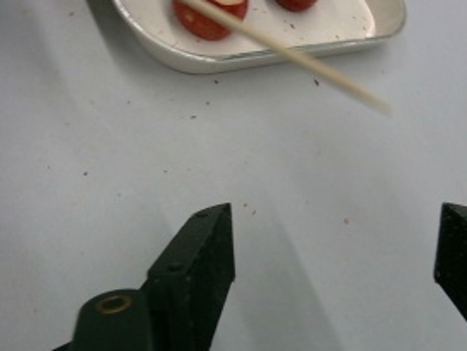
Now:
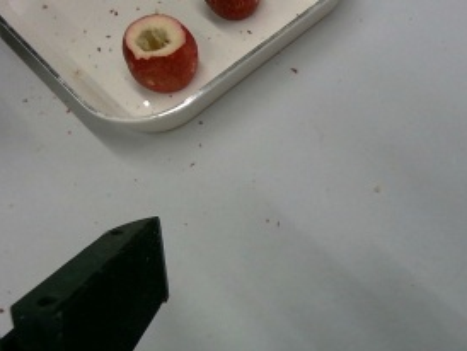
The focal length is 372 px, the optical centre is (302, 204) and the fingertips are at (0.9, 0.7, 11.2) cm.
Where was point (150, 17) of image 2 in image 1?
out of view
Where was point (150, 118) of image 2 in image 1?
[172, 50]
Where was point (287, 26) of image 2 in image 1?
[329, 44]
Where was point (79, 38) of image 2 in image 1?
out of view
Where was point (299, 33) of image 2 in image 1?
[334, 54]
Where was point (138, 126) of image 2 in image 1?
[155, 51]
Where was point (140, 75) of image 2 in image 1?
[183, 5]
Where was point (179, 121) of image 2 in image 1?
[196, 70]
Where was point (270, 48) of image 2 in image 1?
[307, 53]
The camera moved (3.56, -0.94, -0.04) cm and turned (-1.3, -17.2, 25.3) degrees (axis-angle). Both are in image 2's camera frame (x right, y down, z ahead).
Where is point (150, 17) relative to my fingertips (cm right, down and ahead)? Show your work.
Same point in image 1: out of view, so can't triangulate
Depth: about 15.7 cm
Right of the camera = (x - centre x) * depth / focal length = (150 - 302) * 15.7 / 372 = -6.4 cm
Down from the camera = (y - centre y) * depth / focal length = (17 - 204) * 15.7 / 372 = -7.9 cm
From the fingertips = (right, down, depth) - fingertips = (-6.4, -7.9, 15.7) - (0.9, 0.7, 11.2) = (-7.3, -8.6, 4.5) cm
Between the fingers? no
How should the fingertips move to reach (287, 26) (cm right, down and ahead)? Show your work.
Same point in image 1: (329, 44)
Lens distortion: small
Corrected for the turn = (329, 44) rotated by (1.3, 17.2, -25.3) degrees = (365, 7)
Disparity in x = 365 - 287 = 78 px
Pixels from centre = 365 - 302 = 63 px
Depth = (focal length * move right - pixels from centre * move ahead) / disparity = (372 * 3.56 - 63 * (-0.04)) / 78 = (1324.32 - (-2.52)) / 78 = 1326.84 / 78 = 17.0 cm
Right of the camera = (x - centre x) * depth / focal length = (287 - 302) * 17.0 / 372 = -0.7 cm
Down from the camera = (y - centre y) * depth / focal length = (26 - 204) * 17.0 / 372 = -8.1 cm
From the fingertips = (right, down, depth) - fingertips = (-0.7, -8.1, 17.0) - (0.9, 0.7, 11.2) = (-1.6, -8.8, 5.8) cm
Between the fingers? no
